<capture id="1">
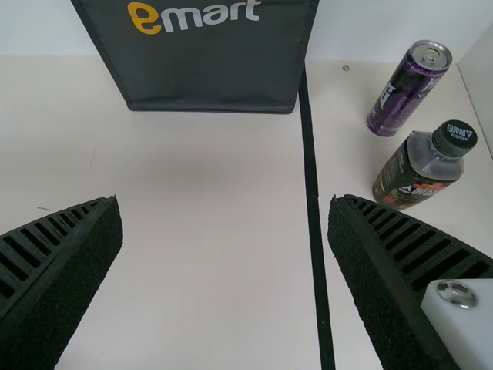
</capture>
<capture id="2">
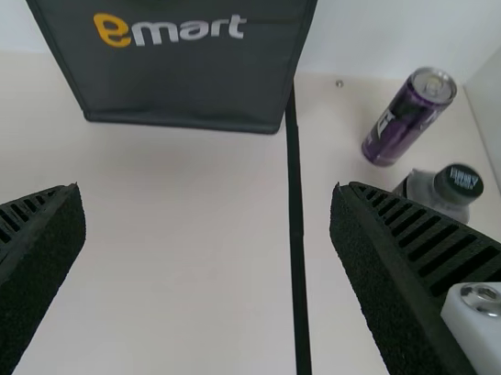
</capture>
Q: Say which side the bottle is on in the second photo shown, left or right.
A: right
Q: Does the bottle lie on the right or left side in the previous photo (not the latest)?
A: right
